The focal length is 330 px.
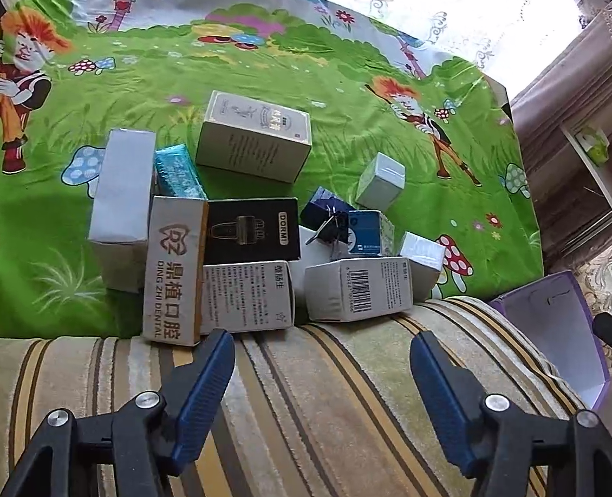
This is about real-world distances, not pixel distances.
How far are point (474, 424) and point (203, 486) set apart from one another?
105 millimetres

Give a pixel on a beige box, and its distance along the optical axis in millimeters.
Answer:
[253,137], 266 millimeters

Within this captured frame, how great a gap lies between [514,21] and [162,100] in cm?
99.4

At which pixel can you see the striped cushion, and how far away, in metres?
(326, 440), 0.133 metres

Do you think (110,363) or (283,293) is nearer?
(110,363)

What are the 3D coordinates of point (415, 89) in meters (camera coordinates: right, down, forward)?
(0.215, -0.318, 0.586)

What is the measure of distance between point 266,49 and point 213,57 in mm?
102

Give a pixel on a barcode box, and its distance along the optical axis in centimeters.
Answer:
[359,288], 21.1 centimeters

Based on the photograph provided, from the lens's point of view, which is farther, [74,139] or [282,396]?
[74,139]

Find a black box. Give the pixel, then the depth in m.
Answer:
[253, 229], 0.197 m

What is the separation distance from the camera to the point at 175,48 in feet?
1.228

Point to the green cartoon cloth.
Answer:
[56, 175]

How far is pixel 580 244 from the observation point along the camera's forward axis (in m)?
1.079

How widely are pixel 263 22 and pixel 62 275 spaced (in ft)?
1.741

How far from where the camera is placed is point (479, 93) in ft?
1.750

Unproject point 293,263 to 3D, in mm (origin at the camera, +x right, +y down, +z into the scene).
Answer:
(-9, 11, 237)

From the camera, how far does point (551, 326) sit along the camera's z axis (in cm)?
51.6

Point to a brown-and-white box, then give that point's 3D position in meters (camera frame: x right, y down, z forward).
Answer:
[175,273], at (-0.069, 0.013, 0.167)

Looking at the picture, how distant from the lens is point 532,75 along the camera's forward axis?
2.769 ft

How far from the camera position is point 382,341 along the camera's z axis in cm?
20.0

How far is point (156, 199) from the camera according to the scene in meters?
0.170

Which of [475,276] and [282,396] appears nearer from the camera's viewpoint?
[282,396]

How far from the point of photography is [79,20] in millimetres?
324
